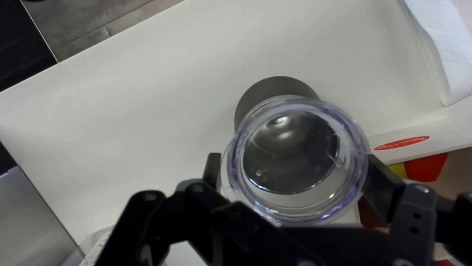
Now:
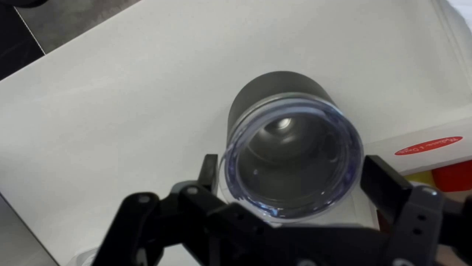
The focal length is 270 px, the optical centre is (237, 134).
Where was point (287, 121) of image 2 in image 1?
[285, 118]
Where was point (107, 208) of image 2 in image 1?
[121, 191]
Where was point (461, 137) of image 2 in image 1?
[428, 137]
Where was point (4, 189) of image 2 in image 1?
[29, 171]
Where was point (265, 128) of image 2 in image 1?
[267, 124]
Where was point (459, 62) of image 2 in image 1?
[430, 74]
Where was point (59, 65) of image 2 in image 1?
[86, 63]
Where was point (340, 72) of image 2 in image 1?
[330, 78]
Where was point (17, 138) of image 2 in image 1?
[44, 126]
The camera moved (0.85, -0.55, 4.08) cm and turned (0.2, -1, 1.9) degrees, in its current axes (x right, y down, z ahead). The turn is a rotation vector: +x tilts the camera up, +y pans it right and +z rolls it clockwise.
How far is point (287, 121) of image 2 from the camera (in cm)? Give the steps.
Match in image 1: (285, 118)
Lens distortion: small
Corrected for the turn = (285, 118) rotated by (-0.2, 1, -1.9) degrees = (289, 117)
Disparity in y = 117 - 121 = -4 px, too small to triangulate
Depth ≈ 25.3 cm
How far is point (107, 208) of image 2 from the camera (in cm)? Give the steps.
Match in image 1: (121, 191)
Lens distortion: small
Corrected for the turn = (121, 191) rotated by (-0.2, 1, -1.9) degrees = (128, 195)
Disparity in x = 128 - 107 = 21 px
Pixels from centre = 128 - 237 = -109 px
Depth = (focal length · move right - pixels from centre · move ahead) / disparity = (270 · 0.85 - (-109) · 4.08) / 21 = (229.5 - (-444.72)) / 21 = 674.22 / 21 = 32.1 cm
